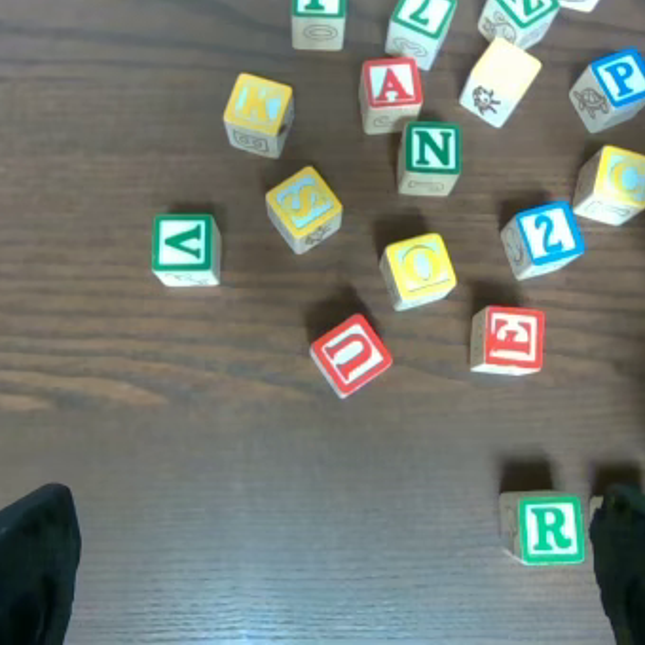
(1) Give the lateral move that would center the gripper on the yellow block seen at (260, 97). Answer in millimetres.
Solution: 37 left
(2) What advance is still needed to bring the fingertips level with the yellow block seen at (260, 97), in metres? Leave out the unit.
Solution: 0.272
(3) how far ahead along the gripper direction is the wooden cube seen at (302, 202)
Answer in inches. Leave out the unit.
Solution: 9.3
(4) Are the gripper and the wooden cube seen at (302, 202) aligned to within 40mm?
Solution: yes
